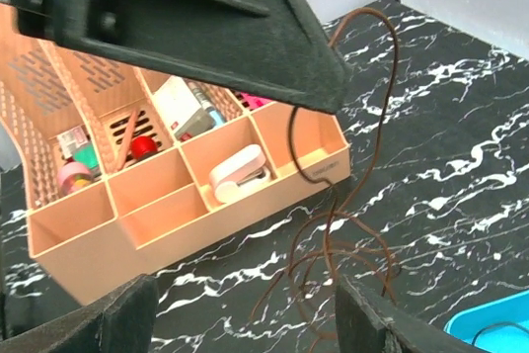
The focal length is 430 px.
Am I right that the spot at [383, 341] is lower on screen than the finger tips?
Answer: Yes.
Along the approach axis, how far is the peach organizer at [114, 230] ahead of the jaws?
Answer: 17.4 centimeters along the approach axis.
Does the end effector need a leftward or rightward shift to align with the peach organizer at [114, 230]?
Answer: Left for the peach organizer at [114, 230].
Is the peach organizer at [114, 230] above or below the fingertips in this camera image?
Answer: The peach organizer at [114, 230] appears above the fingertips in the camera image.
